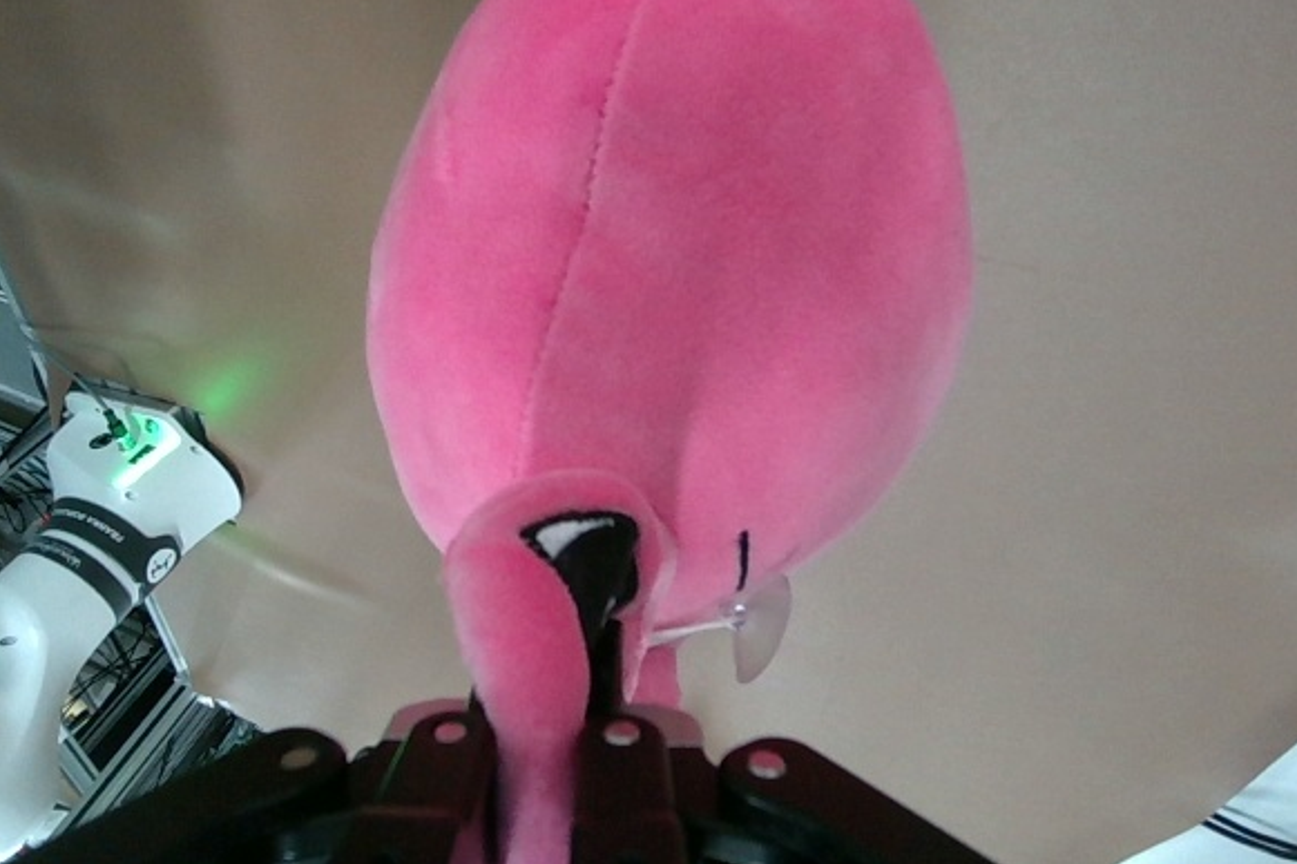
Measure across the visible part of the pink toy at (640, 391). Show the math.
True size: about 12.5 cm
Endpoints: (394, 452), (964, 313)
Size in pixels = sqrt((964 - 394)^2 + (452 - 313)^2) = 587 px
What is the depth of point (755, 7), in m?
0.164
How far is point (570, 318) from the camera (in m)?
0.154
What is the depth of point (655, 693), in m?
0.173
